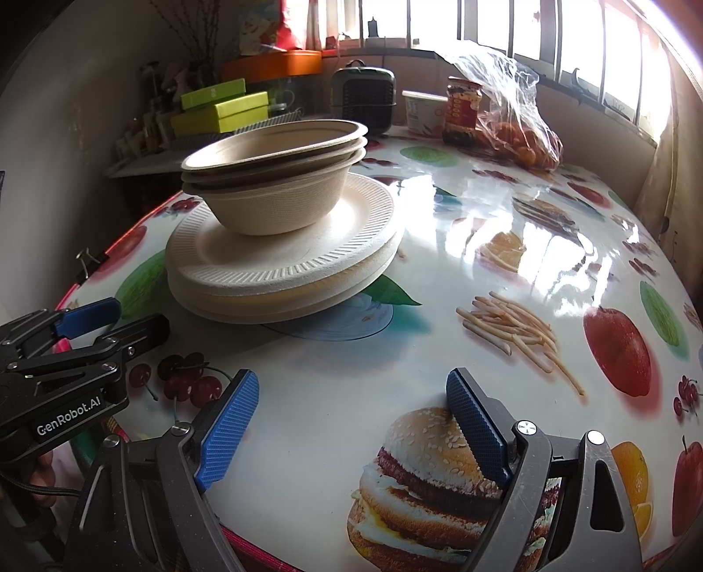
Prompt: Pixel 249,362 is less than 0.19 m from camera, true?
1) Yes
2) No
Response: 1

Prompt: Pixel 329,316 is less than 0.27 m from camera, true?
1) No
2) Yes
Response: 2

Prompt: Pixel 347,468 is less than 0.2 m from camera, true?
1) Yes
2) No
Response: 1

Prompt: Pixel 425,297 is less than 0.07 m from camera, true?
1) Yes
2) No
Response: 2

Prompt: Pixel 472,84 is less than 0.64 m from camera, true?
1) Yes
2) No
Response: 1

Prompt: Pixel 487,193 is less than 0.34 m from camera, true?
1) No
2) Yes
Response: 2

